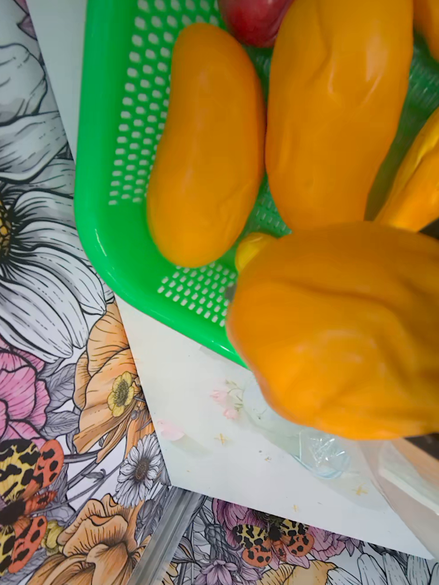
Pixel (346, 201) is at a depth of 21.4 centimetres.
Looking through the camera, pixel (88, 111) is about 20.8 centimetres away.
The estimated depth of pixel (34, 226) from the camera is 31.6 centimetres.
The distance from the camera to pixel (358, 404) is 6.7 centimetres.
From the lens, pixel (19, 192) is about 30.1 centimetres away.
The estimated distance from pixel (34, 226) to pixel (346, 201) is 26.8 centimetres.
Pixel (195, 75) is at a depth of 21.5 centimetres.
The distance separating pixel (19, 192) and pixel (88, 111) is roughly 13.5 centimetres.
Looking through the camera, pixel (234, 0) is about 20.8 centimetres away.
